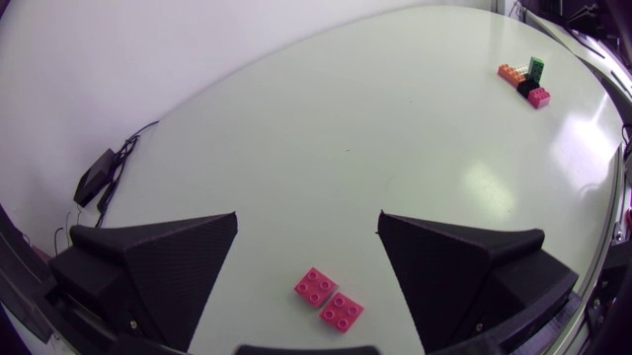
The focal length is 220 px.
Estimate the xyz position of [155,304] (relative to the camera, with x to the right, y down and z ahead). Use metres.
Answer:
(-0.044, 0.042, 0.045)

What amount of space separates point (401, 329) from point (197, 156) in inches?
17.44

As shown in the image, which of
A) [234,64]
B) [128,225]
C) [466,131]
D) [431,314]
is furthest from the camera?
[234,64]

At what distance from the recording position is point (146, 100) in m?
0.569

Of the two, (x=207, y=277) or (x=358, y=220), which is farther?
(x=358, y=220)

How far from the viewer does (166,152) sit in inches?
18.65

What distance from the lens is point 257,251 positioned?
256 mm

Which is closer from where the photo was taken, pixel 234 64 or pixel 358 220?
pixel 358 220

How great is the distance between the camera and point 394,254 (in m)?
0.091

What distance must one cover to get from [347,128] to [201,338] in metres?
0.368

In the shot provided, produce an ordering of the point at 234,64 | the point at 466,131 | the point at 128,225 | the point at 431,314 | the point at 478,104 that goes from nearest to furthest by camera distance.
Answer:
the point at 431,314 < the point at 466,131 < the point at 478,104 < the point at 128,225 < the point at 234,64

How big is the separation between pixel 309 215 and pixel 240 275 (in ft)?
0.380

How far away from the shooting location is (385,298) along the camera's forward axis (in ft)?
0.600

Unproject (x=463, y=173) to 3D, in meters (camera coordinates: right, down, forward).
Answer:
(0.202, 0.016, 0.235)

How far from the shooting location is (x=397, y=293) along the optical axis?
0.182 metres

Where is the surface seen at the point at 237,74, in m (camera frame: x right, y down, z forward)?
(-0.205, -0.259, 0.621)

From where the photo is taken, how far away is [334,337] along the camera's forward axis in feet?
0.560

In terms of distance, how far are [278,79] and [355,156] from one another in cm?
31.1

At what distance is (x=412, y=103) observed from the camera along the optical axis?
1.104 feet

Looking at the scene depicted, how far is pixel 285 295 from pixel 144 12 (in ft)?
2.374

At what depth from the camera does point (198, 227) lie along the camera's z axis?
0.074 metres

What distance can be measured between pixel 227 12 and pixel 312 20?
10.59 inches

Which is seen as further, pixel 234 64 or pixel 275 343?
pixel 234 64
